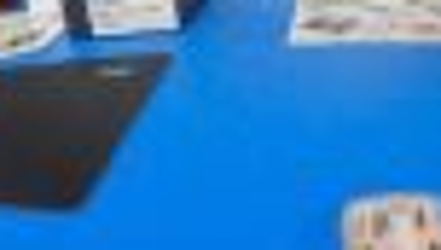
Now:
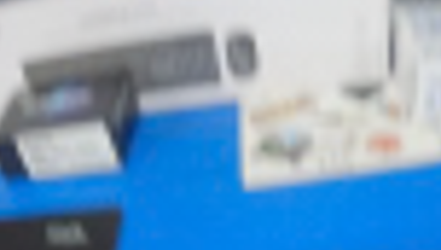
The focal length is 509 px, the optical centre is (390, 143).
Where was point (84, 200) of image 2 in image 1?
[138, 49]
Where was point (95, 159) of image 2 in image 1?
[157, 19]
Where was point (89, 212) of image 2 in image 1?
[142, 57]
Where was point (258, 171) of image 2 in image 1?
[303, 37]
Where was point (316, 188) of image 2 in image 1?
[354, 52]
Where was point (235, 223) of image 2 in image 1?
[273, 69]
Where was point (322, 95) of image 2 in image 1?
out of view
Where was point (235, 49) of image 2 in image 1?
out of view
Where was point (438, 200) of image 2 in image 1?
out of view
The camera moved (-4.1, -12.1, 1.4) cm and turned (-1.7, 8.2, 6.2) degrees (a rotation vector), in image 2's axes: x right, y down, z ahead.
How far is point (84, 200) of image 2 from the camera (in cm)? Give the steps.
Match in image 1: (138, 49)
Lens distortion: too large to triangulate
Depth by eye ≈ 38.8 cm
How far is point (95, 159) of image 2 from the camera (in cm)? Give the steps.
Match in image 1: (157, 19)
Lens distortion: too large to triangulate
Depth by eye ≈ 40.8 cm
